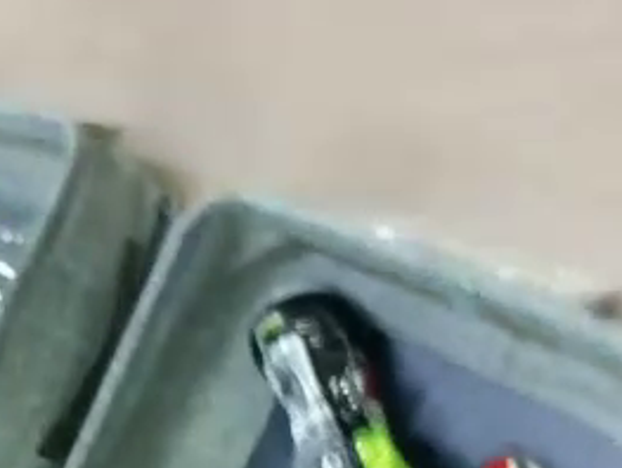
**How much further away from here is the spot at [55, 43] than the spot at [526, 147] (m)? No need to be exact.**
The spot at [55, 43] is farther by 0.20 m.

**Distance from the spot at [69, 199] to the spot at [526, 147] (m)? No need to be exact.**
It comes to 0.23 m.

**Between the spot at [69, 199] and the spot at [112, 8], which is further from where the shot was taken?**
the spot at [112, 8]

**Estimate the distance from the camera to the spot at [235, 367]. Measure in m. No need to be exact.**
The camera is 0.44 m from the spot at [235, 367].

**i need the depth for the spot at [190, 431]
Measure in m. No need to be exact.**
It's 0.44 m away.

